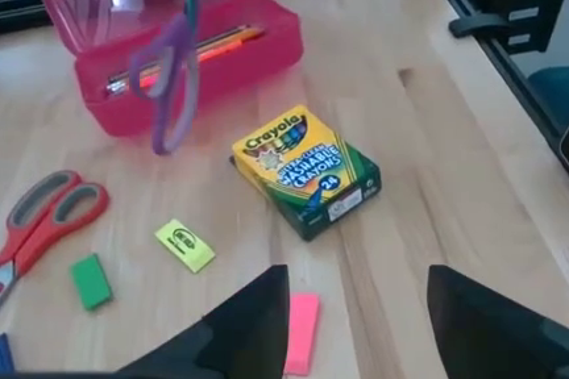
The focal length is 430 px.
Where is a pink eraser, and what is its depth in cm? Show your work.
Location: (302, 332)
Edge pixels: (298, 376), (305, 293)
Size in pixels = √((305 - 298)² + (376 - 293)²) = 83 px
Real size ≈ 5.1 cm
Distance = focal length · real size / size in pixels = 430 · 5.1 / 83 = 26.4 cm
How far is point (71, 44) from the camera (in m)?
0.447
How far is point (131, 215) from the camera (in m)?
0.345
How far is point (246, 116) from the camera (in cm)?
40.6
